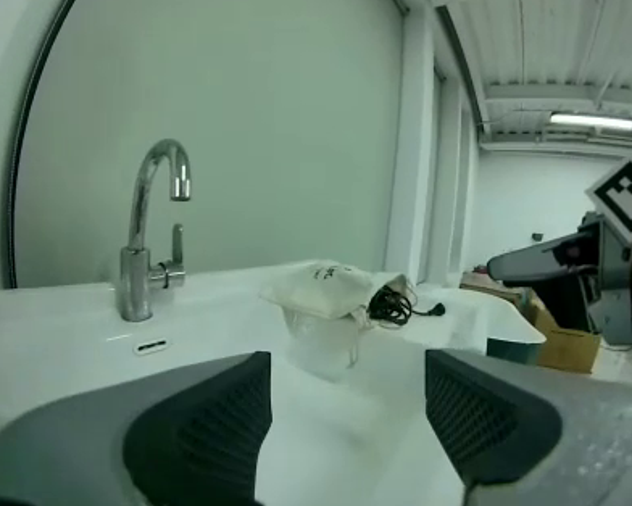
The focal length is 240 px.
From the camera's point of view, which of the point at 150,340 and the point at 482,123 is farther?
the point at 482,123

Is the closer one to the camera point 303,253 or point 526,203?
point 303,253

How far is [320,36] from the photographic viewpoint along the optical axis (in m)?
0.76

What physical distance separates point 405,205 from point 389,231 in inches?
7.42

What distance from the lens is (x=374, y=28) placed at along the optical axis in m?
1.01

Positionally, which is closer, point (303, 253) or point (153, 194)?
point (153, 194)

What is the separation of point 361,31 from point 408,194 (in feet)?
3.10

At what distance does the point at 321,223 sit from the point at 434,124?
1.85 metres

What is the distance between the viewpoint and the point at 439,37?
4.780 ft

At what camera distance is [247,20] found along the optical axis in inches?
21.38

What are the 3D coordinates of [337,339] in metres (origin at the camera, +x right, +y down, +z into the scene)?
(0.038, 0.162, 0.443)

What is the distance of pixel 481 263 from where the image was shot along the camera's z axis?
11.352 ft

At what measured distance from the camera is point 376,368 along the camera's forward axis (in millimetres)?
405

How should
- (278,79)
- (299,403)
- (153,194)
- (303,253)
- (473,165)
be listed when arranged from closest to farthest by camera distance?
(299,403) → (153,194) → (278,79) → (303,253) → (473,165)

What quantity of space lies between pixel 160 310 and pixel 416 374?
0.45m

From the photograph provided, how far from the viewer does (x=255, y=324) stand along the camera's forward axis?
0.48 meters

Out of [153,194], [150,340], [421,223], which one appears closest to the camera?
[150,340]

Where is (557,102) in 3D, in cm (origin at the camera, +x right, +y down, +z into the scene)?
(288.8, -183.8, 178.0)

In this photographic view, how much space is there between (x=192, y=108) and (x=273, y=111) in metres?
0.26

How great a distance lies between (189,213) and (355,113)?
2.803 feet

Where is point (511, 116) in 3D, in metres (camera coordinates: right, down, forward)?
(2.855, -2.023, 2.586)

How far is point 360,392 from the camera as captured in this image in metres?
0.40

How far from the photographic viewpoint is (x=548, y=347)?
1286 millimetres
